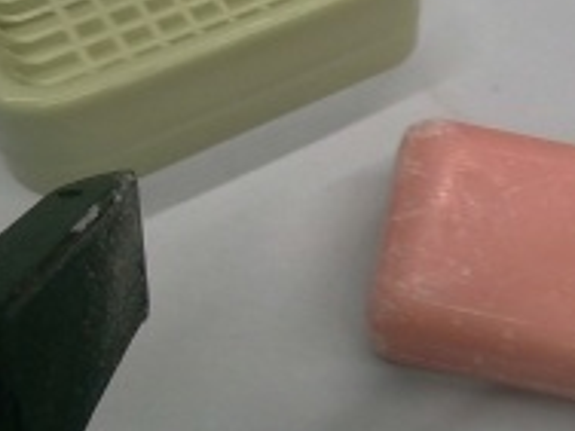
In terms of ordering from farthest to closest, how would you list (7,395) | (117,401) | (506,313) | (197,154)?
(197,154), (117,401), (506,313), (7,395)

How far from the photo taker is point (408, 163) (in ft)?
0.466

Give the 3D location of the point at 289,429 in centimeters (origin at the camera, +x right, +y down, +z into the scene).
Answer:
(0.1, 4.5, 14.2)

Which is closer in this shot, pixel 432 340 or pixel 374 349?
pixel 432 340

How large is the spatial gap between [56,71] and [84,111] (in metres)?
0.027

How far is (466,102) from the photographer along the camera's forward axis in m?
0.184

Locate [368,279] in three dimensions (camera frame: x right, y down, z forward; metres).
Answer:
(0.020, 0.015, 0.158)

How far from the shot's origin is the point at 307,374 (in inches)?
5.80

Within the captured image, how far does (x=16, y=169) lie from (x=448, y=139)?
0.105 metres

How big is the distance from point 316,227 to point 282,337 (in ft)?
0.096

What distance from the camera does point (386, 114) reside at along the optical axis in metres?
0.183

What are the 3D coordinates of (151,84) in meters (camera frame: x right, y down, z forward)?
(-0.031, -0.030, 0.152)

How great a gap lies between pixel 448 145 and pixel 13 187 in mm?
109

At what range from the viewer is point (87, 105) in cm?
14.9

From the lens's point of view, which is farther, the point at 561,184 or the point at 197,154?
the point at 197,154

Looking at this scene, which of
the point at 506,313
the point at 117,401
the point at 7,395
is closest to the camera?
the point at 7,395

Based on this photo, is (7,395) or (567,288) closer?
(7,395)

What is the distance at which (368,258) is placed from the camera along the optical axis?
161 mm

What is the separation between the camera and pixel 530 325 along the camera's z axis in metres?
0.123

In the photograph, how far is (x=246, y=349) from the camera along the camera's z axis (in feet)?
0.494

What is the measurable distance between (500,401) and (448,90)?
0.289ft

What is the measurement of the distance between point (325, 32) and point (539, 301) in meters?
0.084

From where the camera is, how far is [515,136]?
0.143 m
